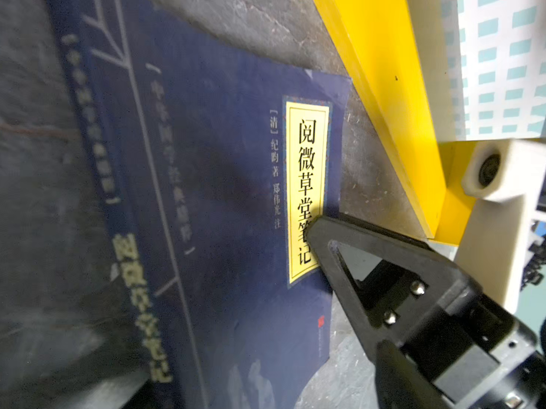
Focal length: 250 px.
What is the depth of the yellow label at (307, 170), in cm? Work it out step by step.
Actual span ≈ 9.2 cm
Endpoints: (307, 104), (307, 272)
Apparent span = 272 − 104 = 168 px
Depth = focal length × actual span / apparent span = 250 × 9.2 / 168 = 13.7 cm
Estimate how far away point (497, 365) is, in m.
0.108
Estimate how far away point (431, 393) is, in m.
0.067
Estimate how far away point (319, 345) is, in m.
0.192
